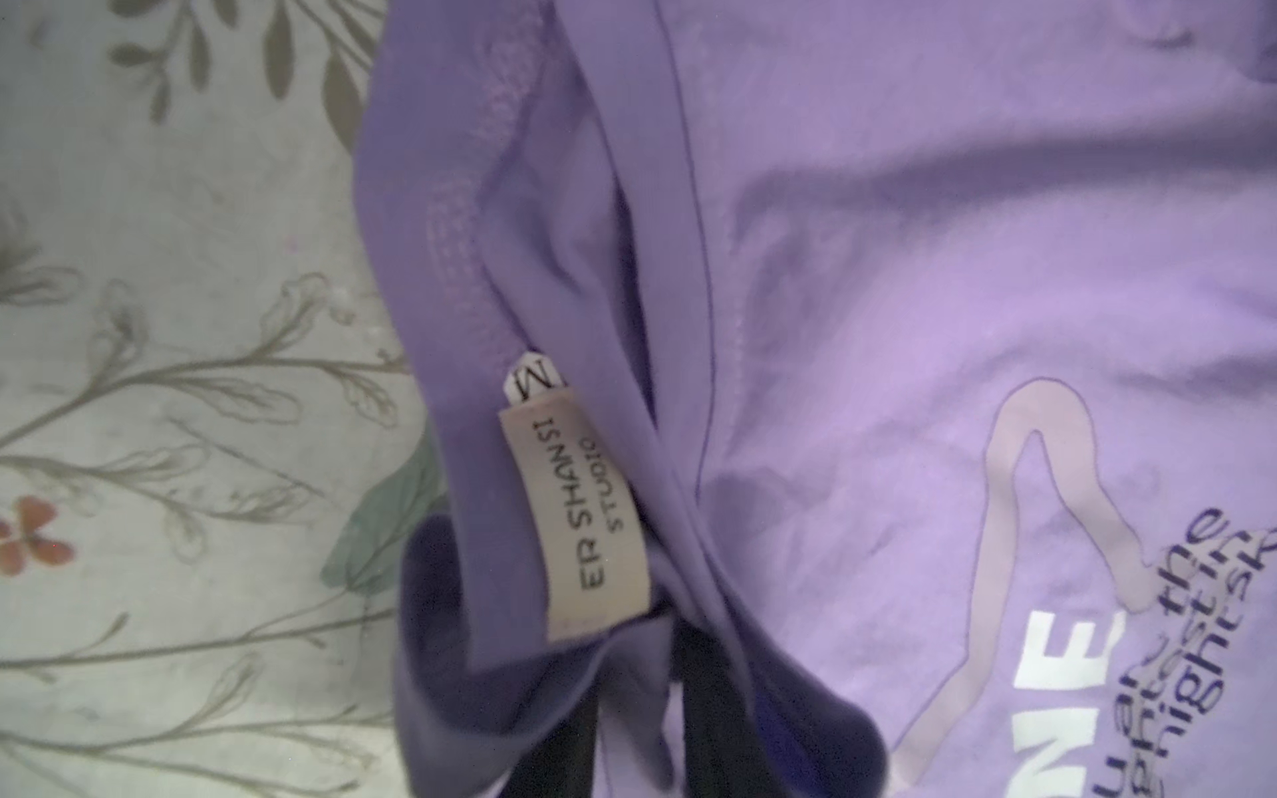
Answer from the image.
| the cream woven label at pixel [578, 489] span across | 1.7 cm |
